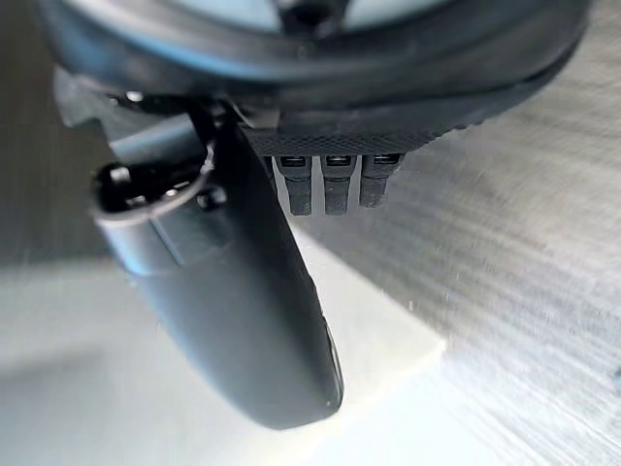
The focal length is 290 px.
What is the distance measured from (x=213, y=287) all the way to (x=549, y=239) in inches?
26.30

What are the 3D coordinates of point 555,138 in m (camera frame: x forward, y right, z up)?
(0.522, 0.439, 0.178)

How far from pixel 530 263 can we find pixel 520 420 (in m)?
0.33

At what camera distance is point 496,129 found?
0.59 meters

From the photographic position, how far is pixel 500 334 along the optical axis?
1.995 ft

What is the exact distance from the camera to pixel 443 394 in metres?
0.70

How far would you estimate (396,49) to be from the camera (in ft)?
0.15

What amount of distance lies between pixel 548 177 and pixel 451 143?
0.20 meters

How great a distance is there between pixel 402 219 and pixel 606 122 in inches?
16.03

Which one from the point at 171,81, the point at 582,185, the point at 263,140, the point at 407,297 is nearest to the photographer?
the point at 171,81

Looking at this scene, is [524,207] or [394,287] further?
[394,287]

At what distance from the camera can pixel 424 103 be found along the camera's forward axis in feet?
0.19

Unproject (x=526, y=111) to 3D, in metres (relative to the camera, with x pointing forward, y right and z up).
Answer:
(0.550, 0.406, 0.238)

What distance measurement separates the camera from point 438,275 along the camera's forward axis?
27.32 inches

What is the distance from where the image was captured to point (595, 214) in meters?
0.49

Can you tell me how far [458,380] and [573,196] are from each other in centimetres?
45.4

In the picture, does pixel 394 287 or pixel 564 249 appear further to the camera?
pixel 394 287

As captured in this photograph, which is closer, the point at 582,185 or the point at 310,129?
the point at 310,129

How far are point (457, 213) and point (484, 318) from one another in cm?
23.6

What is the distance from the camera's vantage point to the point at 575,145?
50.2cm

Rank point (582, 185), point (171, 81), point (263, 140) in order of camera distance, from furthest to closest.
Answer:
point (582, 185) > point (263, 140) > point (171, 81)

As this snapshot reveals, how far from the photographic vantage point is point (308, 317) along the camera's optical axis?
6.4cm

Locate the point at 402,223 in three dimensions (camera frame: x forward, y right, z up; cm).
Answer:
(74.9, 22.9, 3.3)
